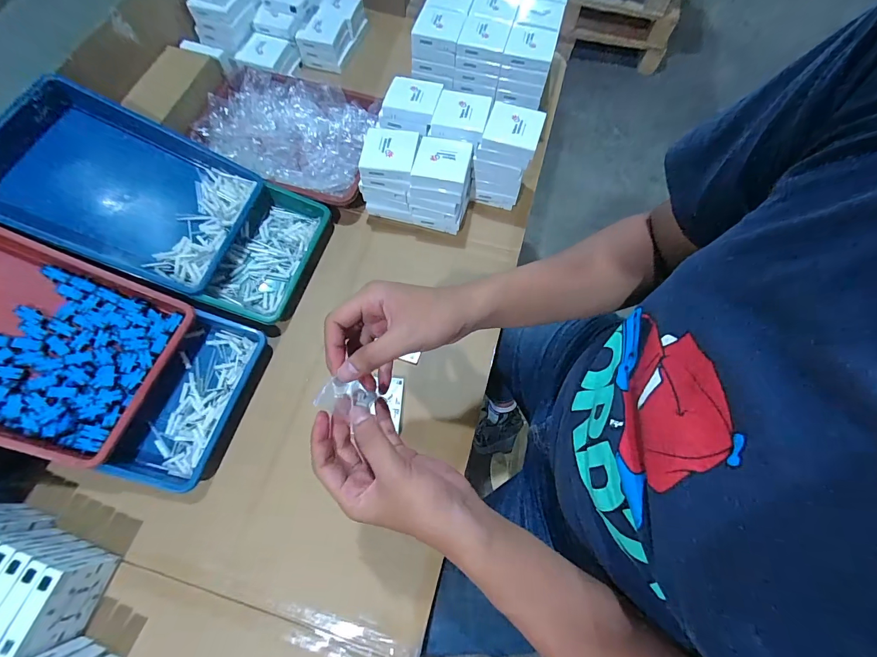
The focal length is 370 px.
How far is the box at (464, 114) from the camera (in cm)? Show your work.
Edge pixels: (433, 112), (486, 122)
True span ~ 8.8 cm
Span in pixels = sqrt((486 - 433)**2 + (122 - 112)**2) = 54 px
Depth = focal length * true span / span in pixels = 370 * 8.8 / 54 = 60.3 cm
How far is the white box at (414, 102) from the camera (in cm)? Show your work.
Edge pixels: (383, 99), (434, 110)
True span ~ 8.8 cm
Span in pixels = sqrt((434 - 383)**2 + (110 - 99)**2) = 52 px
Depth = focal length * true span / span in pixels = 370 * 8.8 / 52 = 62.6 cm
